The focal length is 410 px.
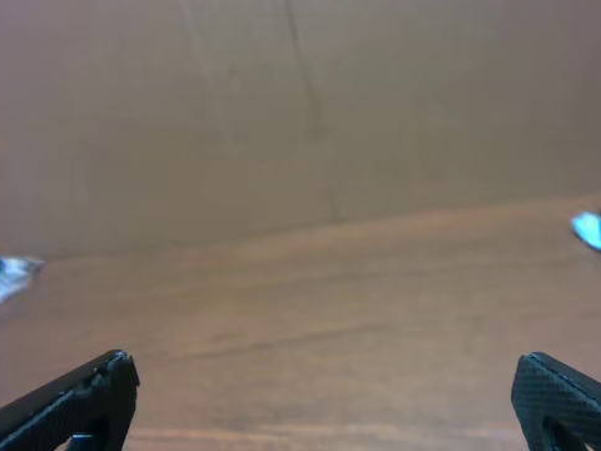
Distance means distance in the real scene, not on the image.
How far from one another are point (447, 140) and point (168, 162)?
43.4cm

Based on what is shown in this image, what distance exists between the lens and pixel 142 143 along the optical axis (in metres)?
0.661

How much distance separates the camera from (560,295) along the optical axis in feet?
1.228

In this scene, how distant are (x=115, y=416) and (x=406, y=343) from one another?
320mm

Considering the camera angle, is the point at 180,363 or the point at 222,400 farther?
the point at 180,363

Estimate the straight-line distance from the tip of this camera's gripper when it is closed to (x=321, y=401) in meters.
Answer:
0.264

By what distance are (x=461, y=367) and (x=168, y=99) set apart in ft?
1.762

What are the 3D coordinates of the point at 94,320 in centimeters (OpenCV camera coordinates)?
(-27.3, 12.6, 55.5)

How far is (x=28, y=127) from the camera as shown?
2.257ft

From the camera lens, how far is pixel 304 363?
0.379 m

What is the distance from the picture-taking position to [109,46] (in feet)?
1.974

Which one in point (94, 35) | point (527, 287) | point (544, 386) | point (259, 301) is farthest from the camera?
point (94, 35)

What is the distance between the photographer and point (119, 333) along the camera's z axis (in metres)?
0.506

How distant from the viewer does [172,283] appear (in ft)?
1.958

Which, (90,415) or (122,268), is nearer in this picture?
(90,415)

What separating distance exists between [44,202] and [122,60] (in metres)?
0.318

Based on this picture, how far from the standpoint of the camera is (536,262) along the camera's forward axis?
16.97 inches

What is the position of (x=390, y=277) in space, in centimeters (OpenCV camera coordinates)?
(10.7, 6.1, 47.6)

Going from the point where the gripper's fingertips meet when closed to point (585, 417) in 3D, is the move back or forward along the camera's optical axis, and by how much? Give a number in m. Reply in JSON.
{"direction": "back", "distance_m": 0.027}

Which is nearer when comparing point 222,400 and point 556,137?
point 222,400

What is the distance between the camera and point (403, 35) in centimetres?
51.8

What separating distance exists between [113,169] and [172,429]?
0.480 m

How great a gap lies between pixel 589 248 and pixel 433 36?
318 millimetres

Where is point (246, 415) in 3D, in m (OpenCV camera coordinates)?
(-0.045, 0.158, 0.341)

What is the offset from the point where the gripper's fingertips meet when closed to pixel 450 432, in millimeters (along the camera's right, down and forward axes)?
(100, 111, 184)

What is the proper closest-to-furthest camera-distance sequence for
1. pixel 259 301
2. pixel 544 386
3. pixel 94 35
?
pixel 544 386 < pixel 259 301 < pixel 94 35

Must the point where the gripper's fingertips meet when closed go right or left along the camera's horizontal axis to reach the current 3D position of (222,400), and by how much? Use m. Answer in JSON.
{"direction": "left", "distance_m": 0.074}
